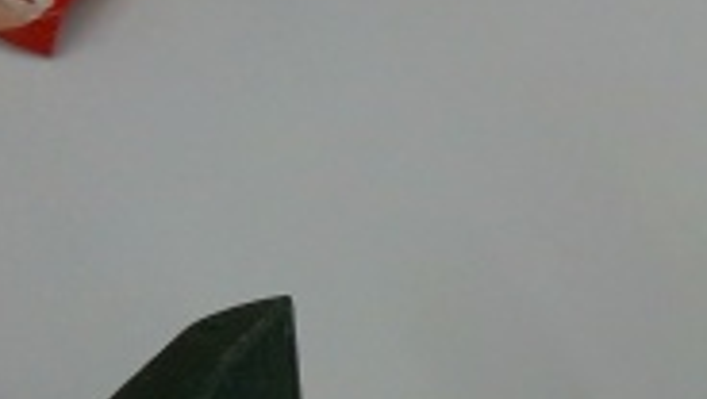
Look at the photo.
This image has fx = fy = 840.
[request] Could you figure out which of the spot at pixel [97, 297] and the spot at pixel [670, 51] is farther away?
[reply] The spot at pixel [670, 51]
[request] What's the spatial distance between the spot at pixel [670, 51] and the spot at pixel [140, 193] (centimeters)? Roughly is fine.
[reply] 24 centimeters
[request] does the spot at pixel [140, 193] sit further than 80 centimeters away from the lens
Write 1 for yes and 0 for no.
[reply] 0
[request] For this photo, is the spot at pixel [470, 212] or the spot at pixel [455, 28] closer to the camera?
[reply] The spot at pixel [470, 212]
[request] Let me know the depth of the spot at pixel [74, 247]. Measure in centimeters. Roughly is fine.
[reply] 30 centimeters
